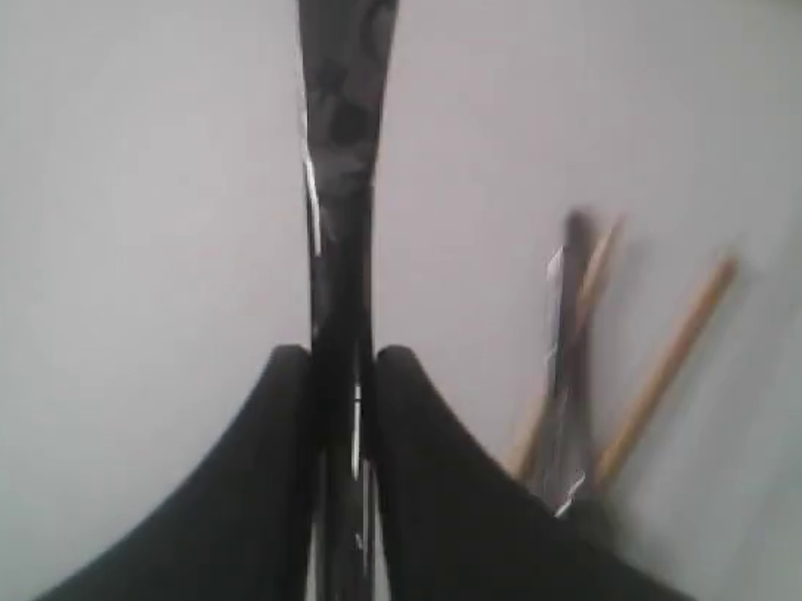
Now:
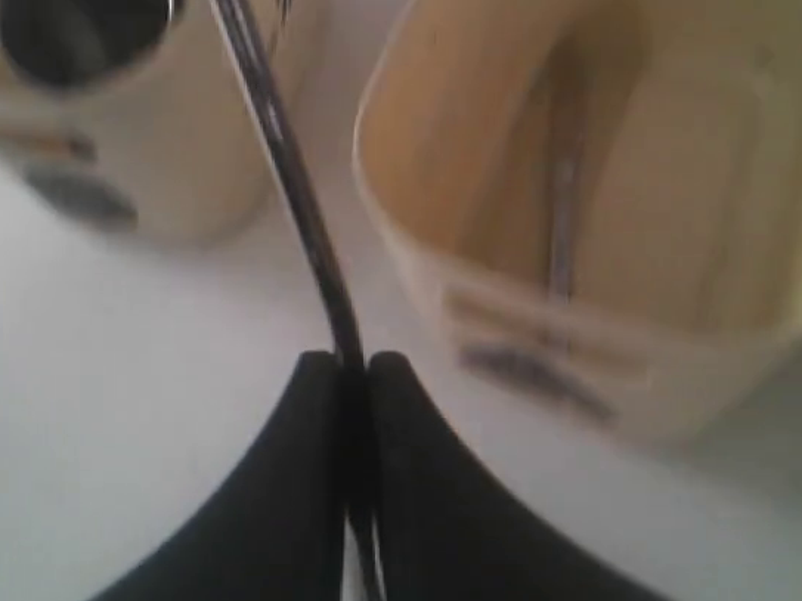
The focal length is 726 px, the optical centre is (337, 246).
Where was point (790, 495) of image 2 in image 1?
out of view
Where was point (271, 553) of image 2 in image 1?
on the gripper
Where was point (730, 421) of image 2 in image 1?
out of view
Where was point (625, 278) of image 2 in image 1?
out of view
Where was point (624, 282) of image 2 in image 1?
out of view
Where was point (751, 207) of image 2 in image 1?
out of view
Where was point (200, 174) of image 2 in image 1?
out of view
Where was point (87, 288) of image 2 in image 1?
out of view
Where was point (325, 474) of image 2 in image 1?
on the gripper
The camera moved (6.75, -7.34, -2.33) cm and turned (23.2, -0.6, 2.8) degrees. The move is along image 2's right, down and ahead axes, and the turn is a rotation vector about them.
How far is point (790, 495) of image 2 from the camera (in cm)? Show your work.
Same point in image 1: out of view, so can't triangulate
Estimated depth ≈ 34.8 cm
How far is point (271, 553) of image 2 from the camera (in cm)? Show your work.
Same point in image 1: it moves with the camera, so can't triangulate
Estimated depth ≈ 6.8 cm
